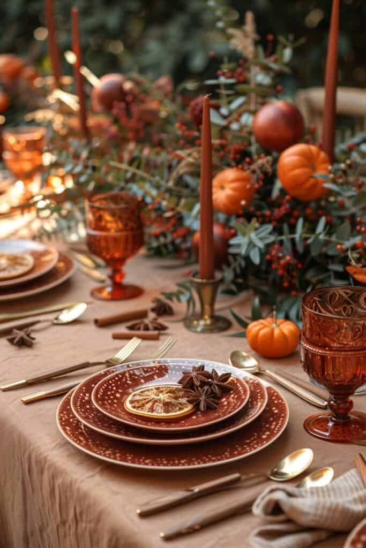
how far away is the tall candle in holder located at 206,245 from the camera in this shot
Round it. Answer in a sentence. Along the camera's viewing axis, the tall candle in holder located at 206,245 is 1.5 m out.
Whats the length of the gold fork located at 74,384
Round it. Answer in a sentence. The span of the gold fork located at 74,384 along its longest direction is 0.2 m.
Tell me how far into the scene the stacked dinner plate located at 165,434 sits, measured from the camera. Round it. Answer in a sentence. As far as I can tell, the stacked dinner plate located at 165,434 is 1.2 m from the camera.
Can you tell how far the brown taper candle located at 206,200 is from the camera? Round it. Answer in a sentence. The distance between the lens and the brown taper candle located at 206,200 is 1.5 m.
